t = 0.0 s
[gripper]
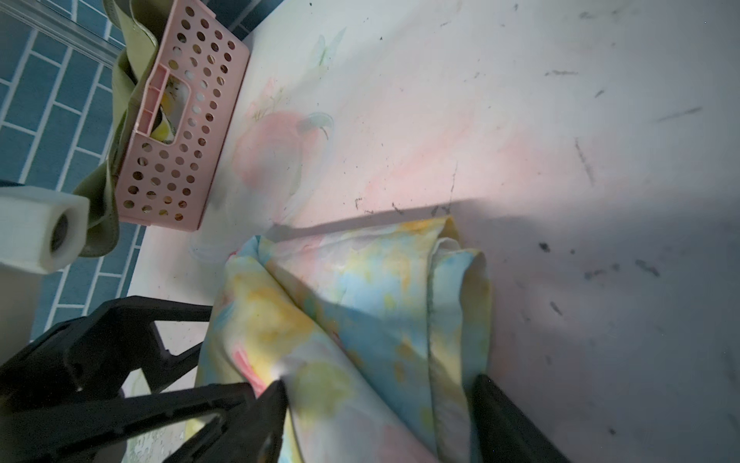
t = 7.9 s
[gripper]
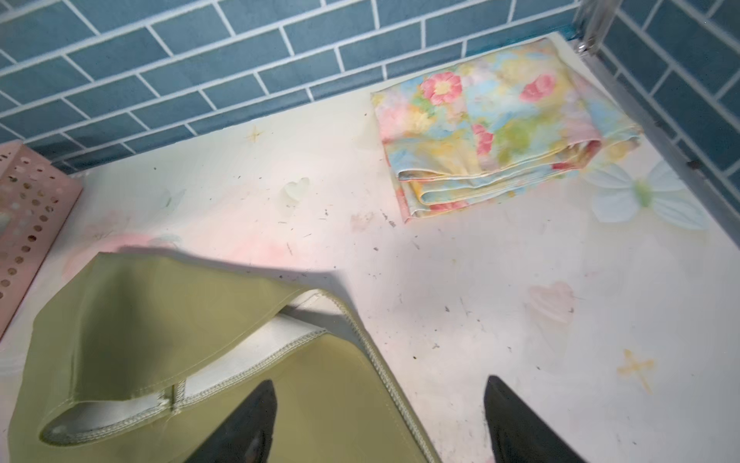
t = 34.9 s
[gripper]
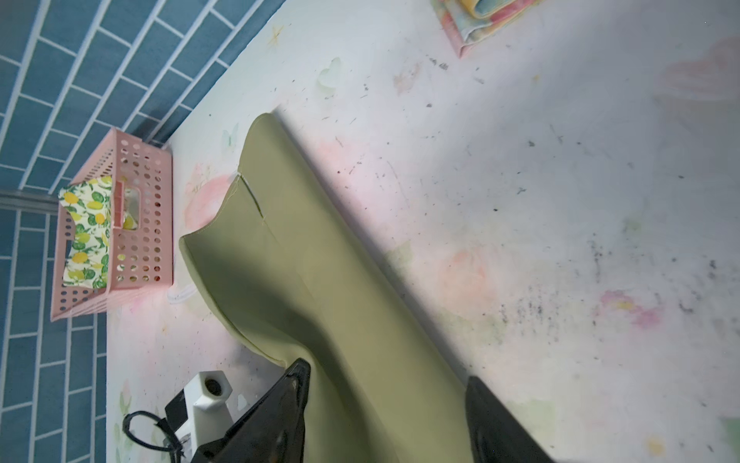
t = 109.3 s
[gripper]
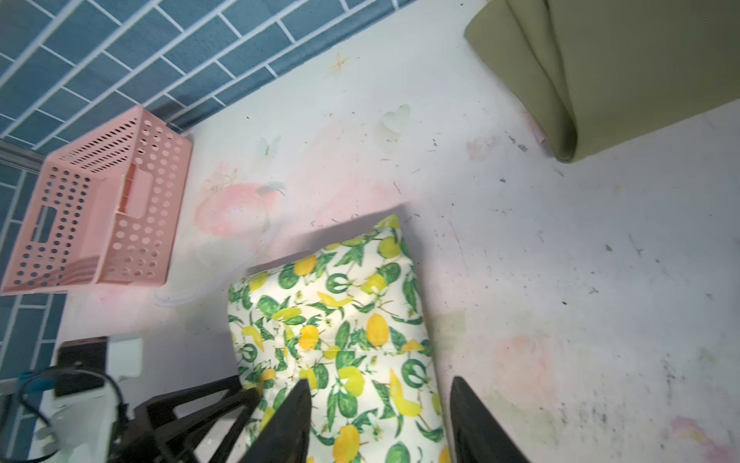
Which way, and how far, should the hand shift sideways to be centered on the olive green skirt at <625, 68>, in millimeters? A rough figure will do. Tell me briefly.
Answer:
166 mm to the right, approximately.
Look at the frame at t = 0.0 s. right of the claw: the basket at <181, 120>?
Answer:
No
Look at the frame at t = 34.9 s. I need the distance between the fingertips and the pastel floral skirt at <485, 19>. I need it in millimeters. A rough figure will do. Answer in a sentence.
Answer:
The fingertips are 248 mm from the pastel floral skirt at <485, 19>.
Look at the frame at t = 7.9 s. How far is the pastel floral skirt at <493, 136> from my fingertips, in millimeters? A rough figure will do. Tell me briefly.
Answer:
That's about 282 mm.
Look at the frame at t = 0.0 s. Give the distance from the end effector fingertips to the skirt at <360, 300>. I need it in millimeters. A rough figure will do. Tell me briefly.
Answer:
The fingertips are 32 mm from the skirt at <360, 300>.
